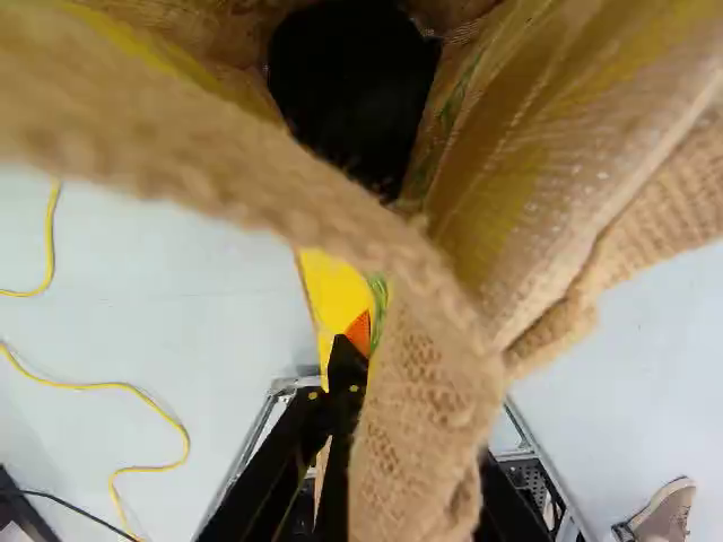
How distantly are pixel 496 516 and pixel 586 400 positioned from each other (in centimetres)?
95.0

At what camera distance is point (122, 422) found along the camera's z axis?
83.8 centimetres

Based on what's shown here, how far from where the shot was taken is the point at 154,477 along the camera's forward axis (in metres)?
0.917

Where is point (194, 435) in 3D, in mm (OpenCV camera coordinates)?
(-561, 483, 848)

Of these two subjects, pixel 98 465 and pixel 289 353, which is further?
pixel 98 465

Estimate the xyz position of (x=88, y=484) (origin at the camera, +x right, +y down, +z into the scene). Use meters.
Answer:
(-1.040, 0.741, 0.944)

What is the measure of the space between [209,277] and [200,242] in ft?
0.290

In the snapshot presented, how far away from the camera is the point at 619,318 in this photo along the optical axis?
69.2 centimetres

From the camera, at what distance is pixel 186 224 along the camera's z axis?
0.622m

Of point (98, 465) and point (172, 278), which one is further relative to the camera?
point (98, 465)

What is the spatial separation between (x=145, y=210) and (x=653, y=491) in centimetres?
179.7

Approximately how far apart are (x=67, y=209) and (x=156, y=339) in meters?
0.374

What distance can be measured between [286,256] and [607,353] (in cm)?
88.5

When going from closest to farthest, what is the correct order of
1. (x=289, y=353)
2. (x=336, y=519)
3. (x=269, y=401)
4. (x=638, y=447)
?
(x=336, y=519), (x=269, y=401), (x=289, y=353), (x=638, y=447)

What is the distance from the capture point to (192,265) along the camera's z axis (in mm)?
659

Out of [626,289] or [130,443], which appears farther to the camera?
[130,443]

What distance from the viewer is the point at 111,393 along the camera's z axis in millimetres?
801

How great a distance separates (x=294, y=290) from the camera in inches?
26.59

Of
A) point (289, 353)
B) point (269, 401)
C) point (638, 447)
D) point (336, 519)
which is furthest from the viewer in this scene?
point (638, 447)

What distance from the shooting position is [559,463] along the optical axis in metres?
0.856

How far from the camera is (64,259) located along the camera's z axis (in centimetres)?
66.3

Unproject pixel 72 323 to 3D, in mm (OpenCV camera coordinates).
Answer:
(-828, 112, 726)

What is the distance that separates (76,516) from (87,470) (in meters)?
0.339
